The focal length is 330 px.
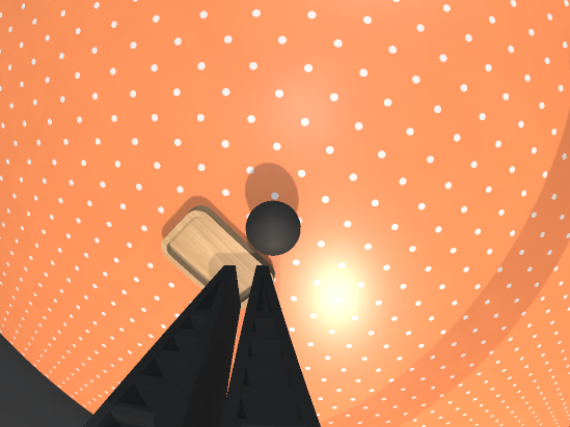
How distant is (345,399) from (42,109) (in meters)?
0.47

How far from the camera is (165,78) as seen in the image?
9.34 inches

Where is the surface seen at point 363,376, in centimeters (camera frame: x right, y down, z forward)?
(9.0, 19.3, 35.0)

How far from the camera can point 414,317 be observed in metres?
0.31

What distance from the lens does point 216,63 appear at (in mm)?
230

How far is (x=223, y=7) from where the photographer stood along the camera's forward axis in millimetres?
212

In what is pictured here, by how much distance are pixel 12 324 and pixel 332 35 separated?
60.5cm

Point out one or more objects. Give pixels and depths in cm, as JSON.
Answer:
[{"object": "tray", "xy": [211, 250], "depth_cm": 29.2}, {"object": "ball", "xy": [273, 228], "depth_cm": 23.5}]

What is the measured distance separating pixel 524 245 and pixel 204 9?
1.174 ft

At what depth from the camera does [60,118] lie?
256mm

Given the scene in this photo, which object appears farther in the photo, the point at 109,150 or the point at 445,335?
the point at 445,335

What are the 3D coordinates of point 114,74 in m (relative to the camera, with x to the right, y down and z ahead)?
(-0.145, -0.116, 0.238)

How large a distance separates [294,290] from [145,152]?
18.3cm

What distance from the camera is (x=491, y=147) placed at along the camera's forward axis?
9.25 inches

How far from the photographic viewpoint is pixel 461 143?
9.33 inches

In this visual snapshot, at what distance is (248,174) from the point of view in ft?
0.86
